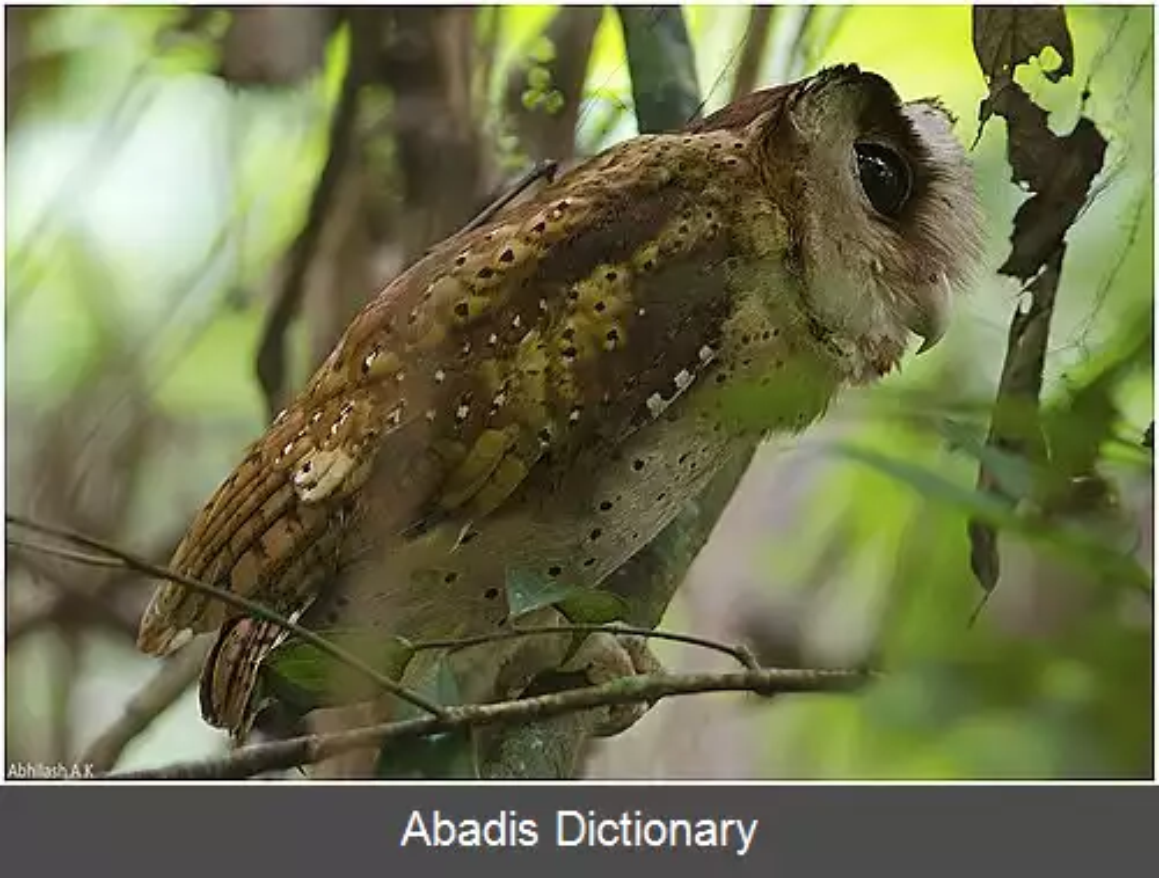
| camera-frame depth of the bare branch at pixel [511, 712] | 57 cm. |
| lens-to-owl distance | 58 cm. |
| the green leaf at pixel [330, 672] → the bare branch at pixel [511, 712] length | 5 cm. |
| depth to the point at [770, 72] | 62 cm. |
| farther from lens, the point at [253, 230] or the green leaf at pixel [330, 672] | The point at [253, 230]. |
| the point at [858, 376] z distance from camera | 59 cm. |
